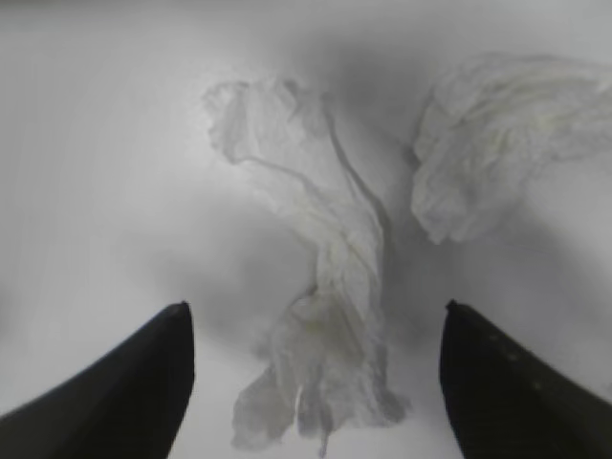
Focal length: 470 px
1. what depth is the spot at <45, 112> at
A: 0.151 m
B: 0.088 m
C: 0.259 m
A
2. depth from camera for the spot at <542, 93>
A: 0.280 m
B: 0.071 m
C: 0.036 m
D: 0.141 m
D
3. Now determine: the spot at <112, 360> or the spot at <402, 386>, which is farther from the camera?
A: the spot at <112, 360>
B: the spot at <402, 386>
B
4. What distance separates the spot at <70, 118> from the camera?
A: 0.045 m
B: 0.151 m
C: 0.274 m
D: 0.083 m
B
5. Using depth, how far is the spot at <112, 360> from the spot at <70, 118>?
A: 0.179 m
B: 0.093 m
B
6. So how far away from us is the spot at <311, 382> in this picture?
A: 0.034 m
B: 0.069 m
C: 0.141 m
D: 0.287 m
C
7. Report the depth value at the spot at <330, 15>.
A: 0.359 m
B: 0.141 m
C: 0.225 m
B
